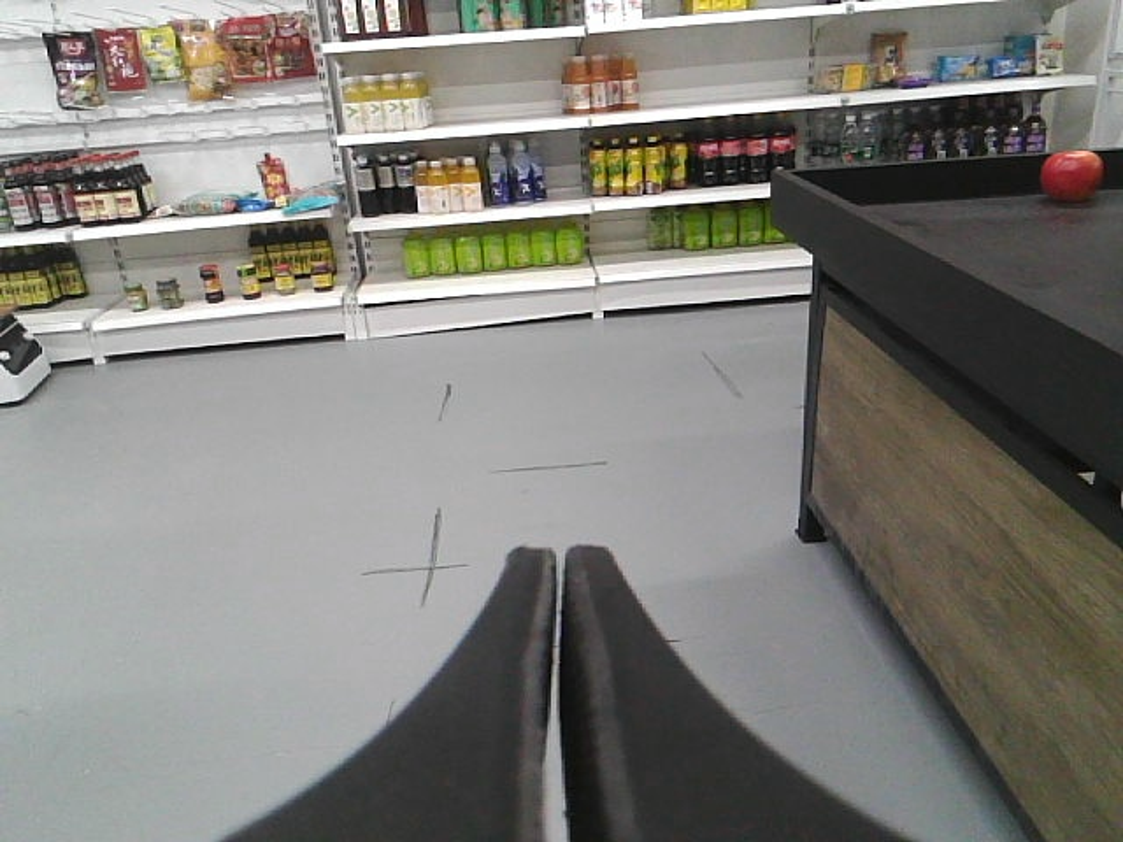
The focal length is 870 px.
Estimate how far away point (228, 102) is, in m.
3.192
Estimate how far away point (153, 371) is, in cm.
303.1
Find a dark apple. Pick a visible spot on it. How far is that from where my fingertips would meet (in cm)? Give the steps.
Where the fingertips would meet: at (559, 612), depth ≈ 12.0 cm
Dark apple: at (1071, 174), depth ≈ 147.7 cm
Ahead = object depth − fingertip depth = 147.7 − 12.0 = 135.7 cm
Right of the fingertips ≈ 86.8 cm
Down from the fingertips ≈ -40.8 cm
Distance = √(ahead² + right² + down²) = √(135.7² + 86.8² + (-40.8)²) = 166.2 cm
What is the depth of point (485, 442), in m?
2.312
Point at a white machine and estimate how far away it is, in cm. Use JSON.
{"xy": [28, 372], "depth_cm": 291.3}
